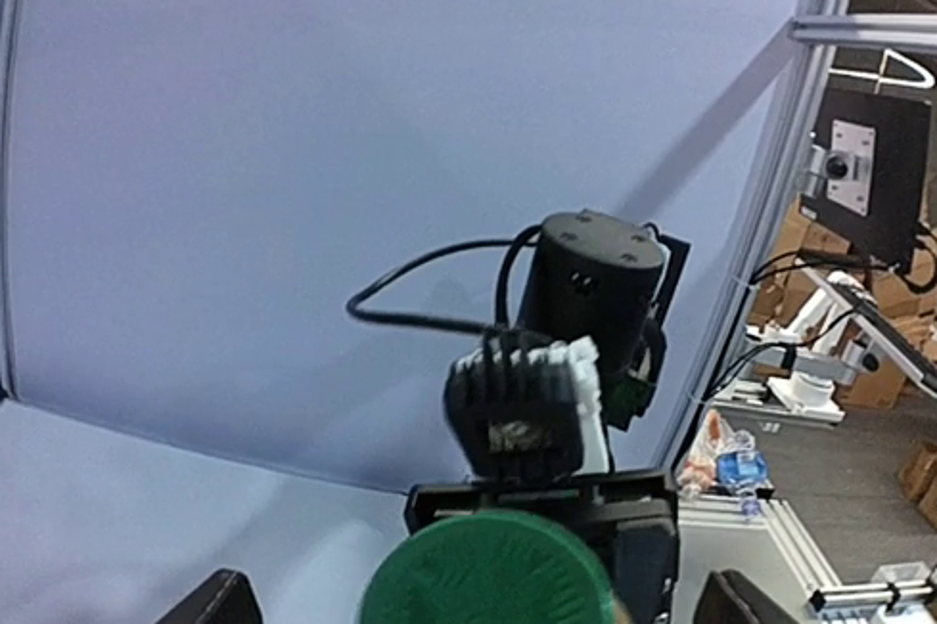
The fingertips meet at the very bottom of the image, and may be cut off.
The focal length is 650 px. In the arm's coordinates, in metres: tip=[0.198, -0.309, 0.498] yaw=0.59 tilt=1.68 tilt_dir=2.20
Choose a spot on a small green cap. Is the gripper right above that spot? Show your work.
Small green cap: pixel (489, 609)
Going straight down, the gripper lands at: (476, 612)
Offset right in the picture ~ 0.001 m
Offset up in the picture ~ -0.003 m
Picture right, in the arm's axes = (cos(yaw), sin(yaw)) = (cos(0.59), sin(0.59)) = (0.831, 0.556)
Picture up, in the arm's axes = (-sin(yaw), cos(yaw)) = (-0.556, 0.831)
Move = offset right * picture right + offset up * picture up = 0.001 * (0.831, 0.556) + (-0.003) * (-0.556, 0.831) = (0.002, -0.002) m
Goal = tip + move = (0.198, -0.309) + (0.002, -0.002) = (0.200, -0.311) m
Distance to move = sqrt(0.002**2 + (-0.002)**2) = 0.003 m
Lined up (within 0.02 m)? 0.003 < 0.02, so yes
